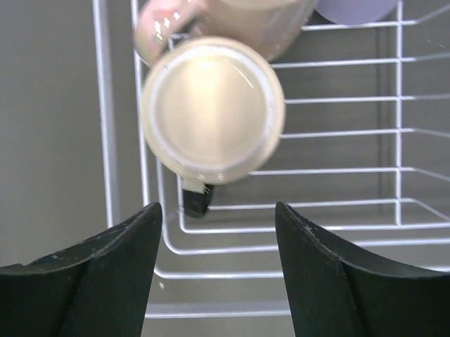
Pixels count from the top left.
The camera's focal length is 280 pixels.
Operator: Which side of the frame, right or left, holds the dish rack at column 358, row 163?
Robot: Right.
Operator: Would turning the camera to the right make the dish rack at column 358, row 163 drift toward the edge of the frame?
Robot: No.
